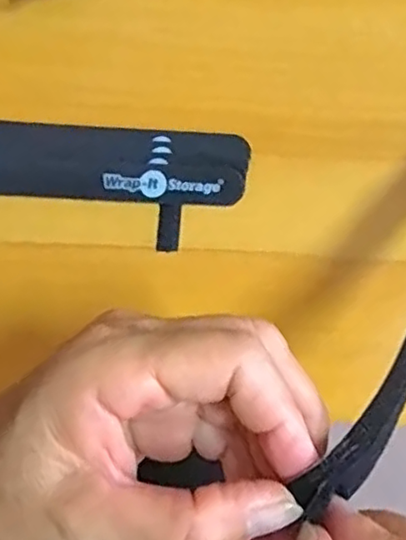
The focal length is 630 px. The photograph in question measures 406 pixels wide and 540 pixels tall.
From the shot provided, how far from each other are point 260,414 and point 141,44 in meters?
0.21

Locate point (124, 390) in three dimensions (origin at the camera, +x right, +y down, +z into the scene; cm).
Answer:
(-2.1, 3.2, 18.3)

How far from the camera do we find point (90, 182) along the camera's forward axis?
314 millimetres

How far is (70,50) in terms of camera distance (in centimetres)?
32.1

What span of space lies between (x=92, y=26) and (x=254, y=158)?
112mm

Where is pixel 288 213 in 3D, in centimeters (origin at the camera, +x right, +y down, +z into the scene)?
(4.2, -2.8, 30.3)

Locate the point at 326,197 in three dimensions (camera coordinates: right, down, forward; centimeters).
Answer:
(6.1, -3.5, 30.2)

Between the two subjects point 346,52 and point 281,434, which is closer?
point 281,434

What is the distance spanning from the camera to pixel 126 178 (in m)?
0.31

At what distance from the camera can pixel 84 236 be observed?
317 mm

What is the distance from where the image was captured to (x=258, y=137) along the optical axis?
1.002 feet

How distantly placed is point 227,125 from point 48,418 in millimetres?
172

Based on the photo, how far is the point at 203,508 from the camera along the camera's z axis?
182 millimetres

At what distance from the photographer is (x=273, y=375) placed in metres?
0.18

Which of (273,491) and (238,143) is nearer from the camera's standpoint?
(273,491)

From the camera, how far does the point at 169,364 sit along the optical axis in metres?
0.18

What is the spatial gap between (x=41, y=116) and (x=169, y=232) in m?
0.09

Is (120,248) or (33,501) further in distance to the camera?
(120,248)

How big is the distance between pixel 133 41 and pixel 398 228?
0.17 meters

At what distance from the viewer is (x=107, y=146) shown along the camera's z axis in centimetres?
31.2

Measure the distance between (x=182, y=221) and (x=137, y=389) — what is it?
137mm
